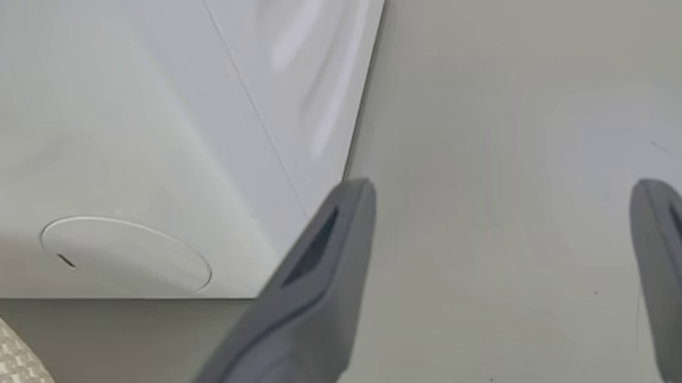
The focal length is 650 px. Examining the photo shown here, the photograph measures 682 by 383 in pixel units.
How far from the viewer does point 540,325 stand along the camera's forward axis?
1.405 feet

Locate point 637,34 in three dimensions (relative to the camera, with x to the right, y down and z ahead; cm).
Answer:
(27.8, -14.6, 56.4)

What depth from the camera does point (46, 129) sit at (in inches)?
13.75

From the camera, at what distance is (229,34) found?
0.345 meters

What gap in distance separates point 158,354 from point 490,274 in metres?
0.234

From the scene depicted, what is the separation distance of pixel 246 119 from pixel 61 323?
25.4 cm

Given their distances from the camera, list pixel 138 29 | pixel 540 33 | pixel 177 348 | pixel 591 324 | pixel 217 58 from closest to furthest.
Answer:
pixel 138 29, pixel 217 58, pixel 591 324, pixel 177 348, pixel 540 33

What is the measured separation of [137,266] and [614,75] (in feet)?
1.327

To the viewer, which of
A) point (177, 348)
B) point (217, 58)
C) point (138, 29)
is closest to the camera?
point (138, 29)

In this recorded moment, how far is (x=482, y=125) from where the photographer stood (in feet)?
1.793

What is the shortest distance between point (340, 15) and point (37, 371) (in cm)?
31.3

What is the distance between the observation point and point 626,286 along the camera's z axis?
0.425 metres

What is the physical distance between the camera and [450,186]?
51.7 cm

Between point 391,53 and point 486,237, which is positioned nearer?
point 486,237

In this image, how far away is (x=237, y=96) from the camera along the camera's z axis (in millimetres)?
358

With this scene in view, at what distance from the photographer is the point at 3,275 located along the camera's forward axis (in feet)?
1.651

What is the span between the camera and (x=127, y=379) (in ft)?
1.615

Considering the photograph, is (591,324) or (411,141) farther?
(411,141)

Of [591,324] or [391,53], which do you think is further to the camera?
[391,53]

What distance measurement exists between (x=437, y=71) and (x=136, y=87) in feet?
1.136

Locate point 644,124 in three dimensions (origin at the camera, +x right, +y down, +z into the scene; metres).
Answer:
(0.248, -0.052, 0.500)

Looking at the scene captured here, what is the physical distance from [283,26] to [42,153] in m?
0.146

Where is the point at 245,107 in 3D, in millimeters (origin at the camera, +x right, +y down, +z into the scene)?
(-52, -47, 368)
